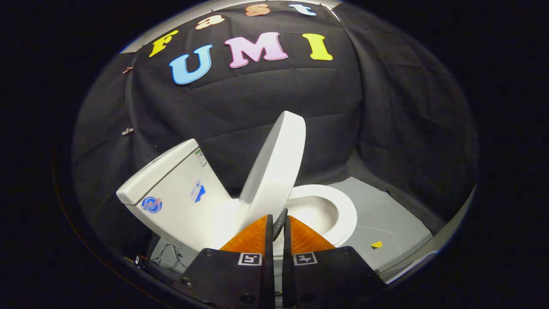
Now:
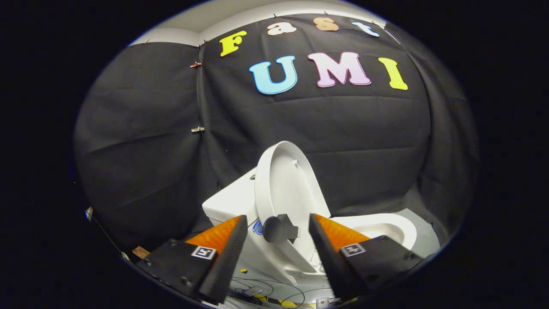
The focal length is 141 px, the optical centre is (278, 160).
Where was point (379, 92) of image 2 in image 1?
[296, 65]
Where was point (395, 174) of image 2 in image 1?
[325, 144]
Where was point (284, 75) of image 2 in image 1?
[199, 63]
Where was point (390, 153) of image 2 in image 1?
[315, 123]
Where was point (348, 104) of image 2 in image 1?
[259, 80]
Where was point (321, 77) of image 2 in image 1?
[234, 59]
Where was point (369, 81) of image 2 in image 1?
[285, 56]
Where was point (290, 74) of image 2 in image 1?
[205, 61]
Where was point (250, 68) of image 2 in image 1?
[170, 63]
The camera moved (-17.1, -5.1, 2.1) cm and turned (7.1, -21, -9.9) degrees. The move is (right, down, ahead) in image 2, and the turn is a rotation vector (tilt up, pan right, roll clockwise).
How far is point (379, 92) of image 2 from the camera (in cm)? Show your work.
Match in image 1: (296, 65)
Lens distortion: too large to triangulate
Estimated depth ≈ 59.8 cm
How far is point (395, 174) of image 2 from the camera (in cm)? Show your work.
Match in image 1: (325, 144)
Lens distortion: too large to triangulate
Estimated depth ≈ 71.0 cm
